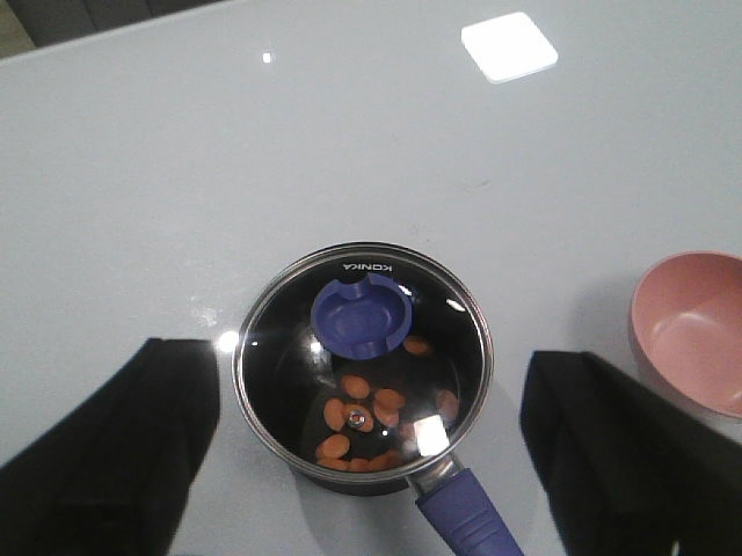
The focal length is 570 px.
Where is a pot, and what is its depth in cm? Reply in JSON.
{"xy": [351, 381], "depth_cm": 45.0}
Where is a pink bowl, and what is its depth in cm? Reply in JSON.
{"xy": [686, 304], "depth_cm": 47.4}
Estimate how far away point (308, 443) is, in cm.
42.3
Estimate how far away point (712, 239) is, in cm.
52.6
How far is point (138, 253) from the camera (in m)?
0.529
